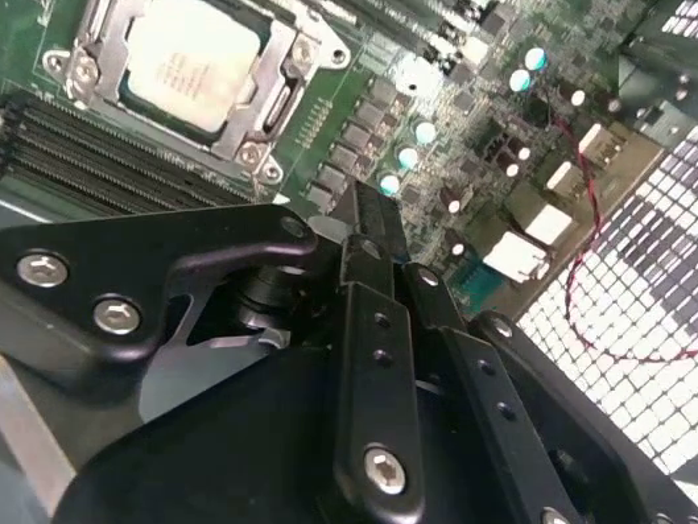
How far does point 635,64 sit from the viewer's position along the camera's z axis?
0.692 ft

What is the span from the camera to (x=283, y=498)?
0.205 feet

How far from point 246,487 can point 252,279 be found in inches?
2.00

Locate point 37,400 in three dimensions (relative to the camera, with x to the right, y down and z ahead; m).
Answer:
(-0.039, 0.017, 0.065)

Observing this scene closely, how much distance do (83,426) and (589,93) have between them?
221 mm

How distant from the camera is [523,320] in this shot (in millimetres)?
227

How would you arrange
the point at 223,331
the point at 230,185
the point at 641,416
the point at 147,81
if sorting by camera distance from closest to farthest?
the point at 223,331
the point at 641,416
the point at 147,81
the point at 230,185

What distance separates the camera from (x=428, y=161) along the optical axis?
22.9 centimetres

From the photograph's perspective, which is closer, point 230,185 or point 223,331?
point 223,331

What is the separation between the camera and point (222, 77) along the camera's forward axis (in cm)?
19.7

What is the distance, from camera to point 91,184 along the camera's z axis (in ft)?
0.73

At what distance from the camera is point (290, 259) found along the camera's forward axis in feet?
0.35

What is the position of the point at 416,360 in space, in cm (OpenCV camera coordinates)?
(1.3, 2.0, 10.6)

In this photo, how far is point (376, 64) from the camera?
0.21 meters

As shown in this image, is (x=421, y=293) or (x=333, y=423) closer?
(x=333, y=423)

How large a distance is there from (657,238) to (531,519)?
0.15 metres

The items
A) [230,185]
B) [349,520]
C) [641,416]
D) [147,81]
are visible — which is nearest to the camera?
[349,520]

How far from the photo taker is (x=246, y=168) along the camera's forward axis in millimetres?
223

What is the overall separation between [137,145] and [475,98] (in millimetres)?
144

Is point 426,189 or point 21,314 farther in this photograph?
point 426,189

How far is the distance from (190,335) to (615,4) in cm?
20.2

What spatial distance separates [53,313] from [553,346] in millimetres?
185

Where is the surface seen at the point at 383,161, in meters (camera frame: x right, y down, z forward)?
(0.015, -0.044, 0.228)
